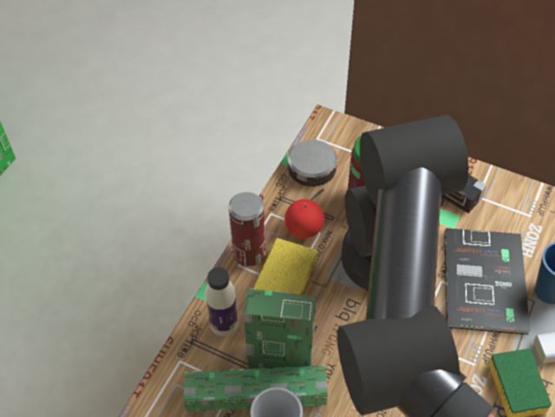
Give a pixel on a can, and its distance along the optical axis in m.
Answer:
(312,162), 1.366 m

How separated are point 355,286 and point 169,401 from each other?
13.26 inches

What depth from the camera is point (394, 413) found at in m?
1.14

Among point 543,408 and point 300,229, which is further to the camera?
point 300,229

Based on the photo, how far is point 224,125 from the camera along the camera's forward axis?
2404 mm

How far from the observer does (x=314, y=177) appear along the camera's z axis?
53.30 inches

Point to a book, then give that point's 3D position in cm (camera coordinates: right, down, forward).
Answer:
(486, 281), at (32.5, 11.4, 125.1)

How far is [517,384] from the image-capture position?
3.708 ft

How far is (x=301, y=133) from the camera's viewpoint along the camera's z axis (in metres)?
1.45

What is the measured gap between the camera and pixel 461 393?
2.853 feet

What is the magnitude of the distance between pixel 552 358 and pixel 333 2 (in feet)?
6.02

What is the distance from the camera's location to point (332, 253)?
1.30 meters

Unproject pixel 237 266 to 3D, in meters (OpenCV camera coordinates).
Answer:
(-0.065, 0.092, 1.284)

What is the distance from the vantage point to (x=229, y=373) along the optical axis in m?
1.13

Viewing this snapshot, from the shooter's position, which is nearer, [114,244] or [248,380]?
[248,380]

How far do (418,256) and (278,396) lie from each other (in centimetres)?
29.3

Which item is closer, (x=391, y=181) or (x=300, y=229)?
(x=391, y=181)

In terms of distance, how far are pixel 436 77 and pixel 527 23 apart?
228 mm

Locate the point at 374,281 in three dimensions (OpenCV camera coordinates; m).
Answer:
(0.114, 0.085, 0.947)
